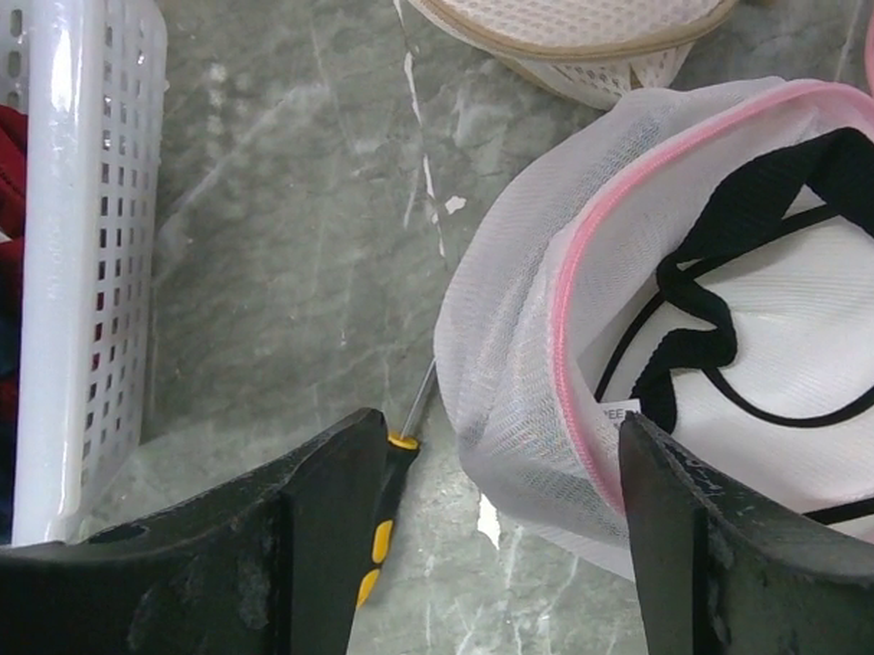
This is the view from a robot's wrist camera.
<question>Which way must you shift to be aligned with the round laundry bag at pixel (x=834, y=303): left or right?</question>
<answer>right</answer>
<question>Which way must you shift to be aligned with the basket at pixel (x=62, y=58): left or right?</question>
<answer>left</answer>
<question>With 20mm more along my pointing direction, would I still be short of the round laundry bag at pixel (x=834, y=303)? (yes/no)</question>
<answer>yes</answer>
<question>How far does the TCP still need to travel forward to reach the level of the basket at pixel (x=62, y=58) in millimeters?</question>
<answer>70</answer>
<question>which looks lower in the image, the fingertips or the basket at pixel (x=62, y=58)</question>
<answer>the fingertips</answer>
